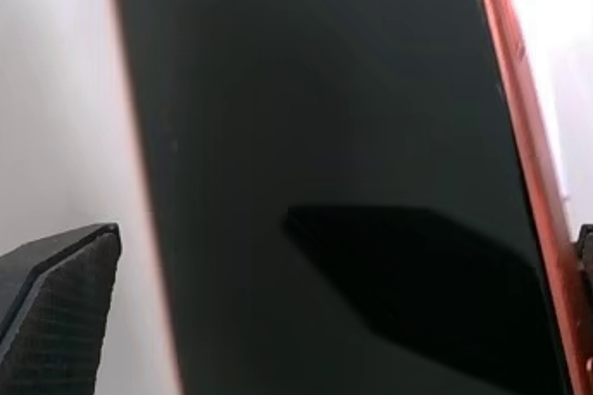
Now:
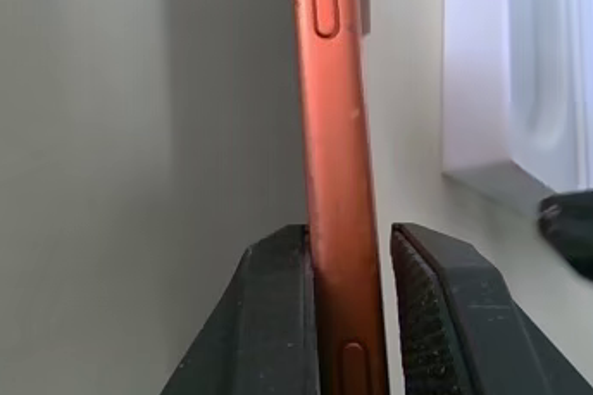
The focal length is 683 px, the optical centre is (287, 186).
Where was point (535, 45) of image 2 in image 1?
hidden
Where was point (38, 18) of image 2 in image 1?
out of view
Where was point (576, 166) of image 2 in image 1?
hidden
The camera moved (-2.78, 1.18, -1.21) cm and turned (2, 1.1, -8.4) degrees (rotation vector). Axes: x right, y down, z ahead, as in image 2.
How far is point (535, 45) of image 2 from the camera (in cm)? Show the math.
Match in image 1: hidden, so can't triangulate
Depth by eye: about 26.3 cm
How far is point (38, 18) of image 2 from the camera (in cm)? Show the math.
Match in image 1: out of view, so can't triangulate
Depth by eye: about 10.7 cm
